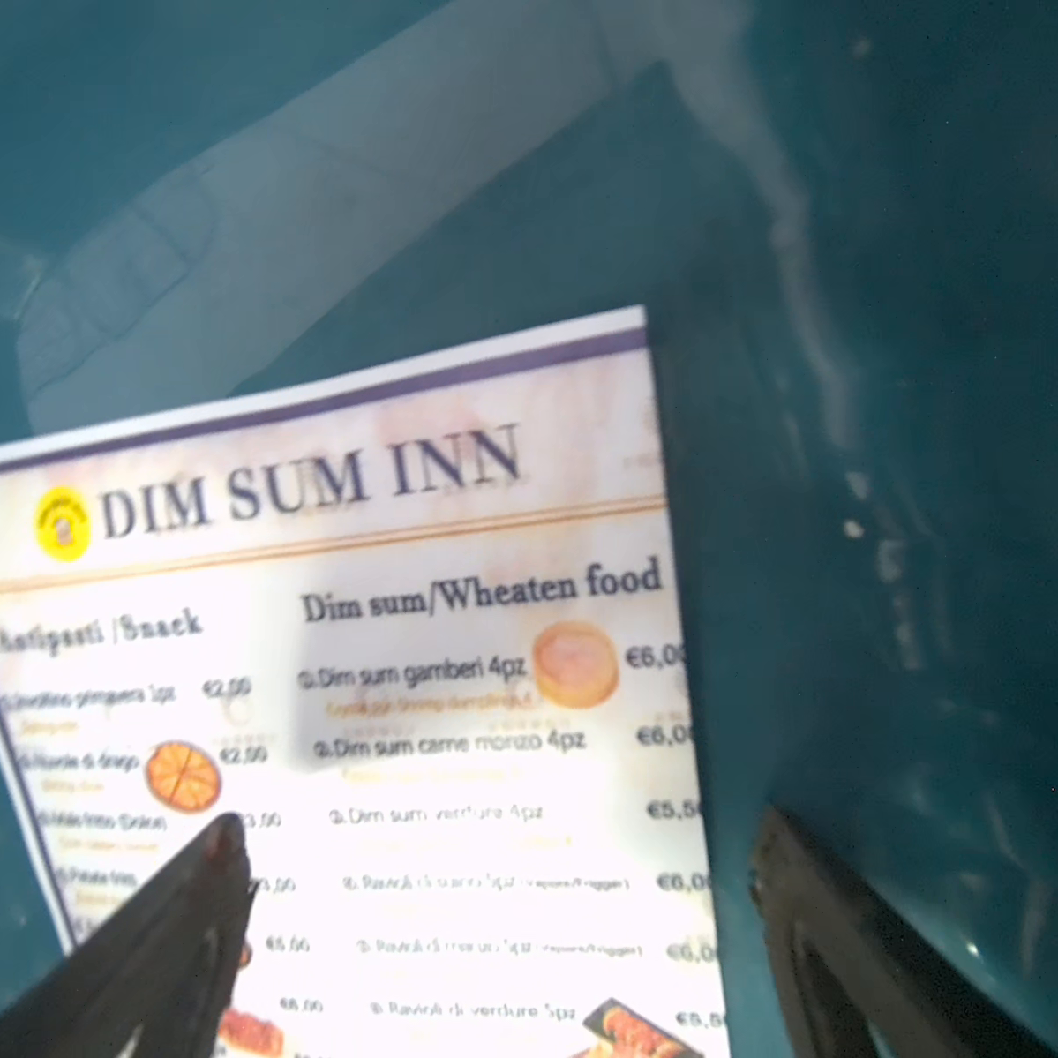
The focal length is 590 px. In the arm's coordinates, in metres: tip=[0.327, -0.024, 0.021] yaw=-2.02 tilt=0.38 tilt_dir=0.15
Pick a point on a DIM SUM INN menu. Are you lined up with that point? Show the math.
DIM SUM INN menu: at (313, 608)
Where the gripper would land: (509, 829)
Gap right in the image ~ -0.034 m
Gap up in the image ~ 0.034 m
Image right, in the arm's axes = (cos(yaw), sin(yaw)) = (cos(-2.02), sin(-2.02)) = (-0.434, -0.901)
Image up, in the arm's axes = (-sin(yaw), cos(yaw)) = (0.901, -0.434)
Move = gap right * image right + gap up * image up = -0.034 * (-0.434, -0.901) + 0.034 * (0.901, -0.434) = (0.045, 0.016) m
New position = tip + move = (0.327, -0.024) + (0.045, 0.016) = (0.372, -0.008) m
Length of the move = sqrt(0.045**2 + 0.016**2) = 0.048 m
Lined up (within 0.02 m)? 0.048 >= 0.02, so no
